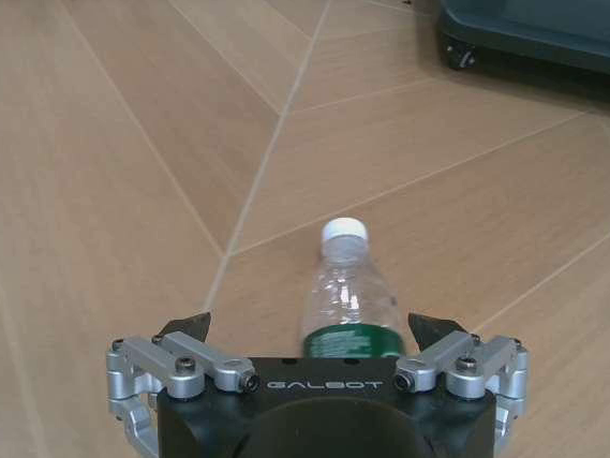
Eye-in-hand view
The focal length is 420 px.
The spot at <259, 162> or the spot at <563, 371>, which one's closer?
The spot at <563, 371>
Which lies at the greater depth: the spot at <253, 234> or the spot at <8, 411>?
The spot at <253, 234>
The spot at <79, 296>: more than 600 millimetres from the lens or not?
No
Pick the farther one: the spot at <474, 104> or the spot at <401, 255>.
The spot at <474, 104>
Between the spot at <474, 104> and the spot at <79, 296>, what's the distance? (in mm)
471 millimetres
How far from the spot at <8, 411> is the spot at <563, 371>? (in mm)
349 millimetres
